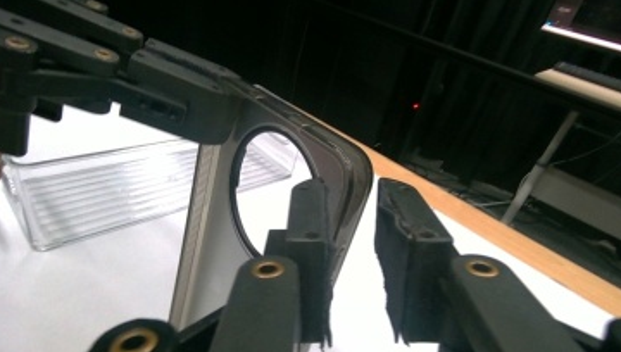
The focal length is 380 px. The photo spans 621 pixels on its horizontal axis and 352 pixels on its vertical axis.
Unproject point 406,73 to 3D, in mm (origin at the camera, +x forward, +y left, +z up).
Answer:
(1479, -378, 404)

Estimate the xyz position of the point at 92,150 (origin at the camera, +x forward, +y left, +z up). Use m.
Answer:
(0.384, 0.221, 0.025)

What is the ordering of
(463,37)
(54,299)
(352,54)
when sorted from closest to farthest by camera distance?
(54,299) < (352,54) < (463,37)

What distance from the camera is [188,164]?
40.5cm

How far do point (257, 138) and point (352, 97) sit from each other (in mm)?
1173

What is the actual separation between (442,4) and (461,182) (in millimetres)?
1058

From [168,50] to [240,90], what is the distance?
3.1cm

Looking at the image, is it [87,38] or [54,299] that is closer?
[87,38]

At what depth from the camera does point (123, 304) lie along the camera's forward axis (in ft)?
0.810

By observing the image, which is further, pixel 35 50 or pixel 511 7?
pixel 511 7

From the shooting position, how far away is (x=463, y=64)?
3.442 feet

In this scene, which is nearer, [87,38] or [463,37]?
[87,38]

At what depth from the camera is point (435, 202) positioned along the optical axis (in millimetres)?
492

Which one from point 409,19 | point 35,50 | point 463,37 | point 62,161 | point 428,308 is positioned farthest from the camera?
point 463,37

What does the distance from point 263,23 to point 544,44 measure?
4.182 feet

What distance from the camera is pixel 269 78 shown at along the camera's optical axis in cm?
146.0

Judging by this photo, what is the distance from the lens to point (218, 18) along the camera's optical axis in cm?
120.7

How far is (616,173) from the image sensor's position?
61.15 inches

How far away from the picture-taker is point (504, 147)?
1928 mm

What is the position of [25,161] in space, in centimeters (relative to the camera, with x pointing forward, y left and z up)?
(34.5, 26.0, 1.3)

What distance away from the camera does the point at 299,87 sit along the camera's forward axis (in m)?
1.607

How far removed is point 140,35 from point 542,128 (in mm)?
2041

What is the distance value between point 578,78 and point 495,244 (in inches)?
42.60
